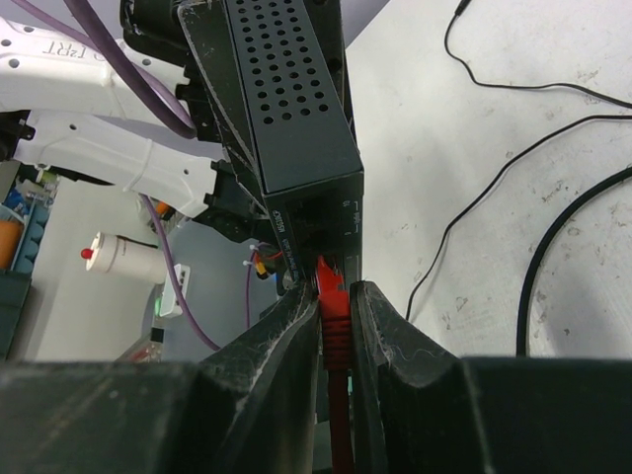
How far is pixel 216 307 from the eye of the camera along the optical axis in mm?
769

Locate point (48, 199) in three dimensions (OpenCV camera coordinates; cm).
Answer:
(-156.9, -21.9, 260.7)

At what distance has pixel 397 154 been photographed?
0.507 m

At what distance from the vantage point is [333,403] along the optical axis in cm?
11.5

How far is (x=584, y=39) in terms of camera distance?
1.166ft

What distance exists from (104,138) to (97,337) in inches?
84.73

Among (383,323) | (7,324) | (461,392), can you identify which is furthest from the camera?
(7,324)

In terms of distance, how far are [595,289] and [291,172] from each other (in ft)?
0.929

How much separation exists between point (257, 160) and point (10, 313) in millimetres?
2448

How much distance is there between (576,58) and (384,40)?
0.303 m

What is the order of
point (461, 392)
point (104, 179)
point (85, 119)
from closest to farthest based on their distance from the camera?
point (461, 392)
point (85, 119)
point (104, 179)

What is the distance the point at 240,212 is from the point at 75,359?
209.0cm

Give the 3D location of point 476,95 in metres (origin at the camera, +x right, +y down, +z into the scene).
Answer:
(0.168, -0.148, 0.435)

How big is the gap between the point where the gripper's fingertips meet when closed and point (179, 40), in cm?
22.3

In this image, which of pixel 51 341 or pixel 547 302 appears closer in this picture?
pixel 547 302

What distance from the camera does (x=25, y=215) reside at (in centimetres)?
247.7

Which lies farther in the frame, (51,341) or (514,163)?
(51,341)

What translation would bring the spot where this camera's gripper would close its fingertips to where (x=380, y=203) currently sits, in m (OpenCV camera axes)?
(0.071, -0.057, 0.356)

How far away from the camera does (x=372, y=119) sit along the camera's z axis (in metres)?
0.568

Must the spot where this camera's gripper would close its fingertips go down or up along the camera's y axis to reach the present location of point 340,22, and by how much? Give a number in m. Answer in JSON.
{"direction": "up", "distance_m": 0.126}

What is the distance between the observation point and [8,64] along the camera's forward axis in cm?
33.9

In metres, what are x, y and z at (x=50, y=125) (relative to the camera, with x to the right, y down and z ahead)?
(-0.257, -0.108, 0.429)

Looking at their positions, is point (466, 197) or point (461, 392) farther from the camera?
point (466, 197)

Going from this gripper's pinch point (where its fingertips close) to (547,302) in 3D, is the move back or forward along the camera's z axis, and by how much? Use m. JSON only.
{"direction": "forward", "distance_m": 0.169}

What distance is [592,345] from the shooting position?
0.285m

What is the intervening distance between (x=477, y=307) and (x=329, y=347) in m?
0.281

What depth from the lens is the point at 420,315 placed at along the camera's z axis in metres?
0.412
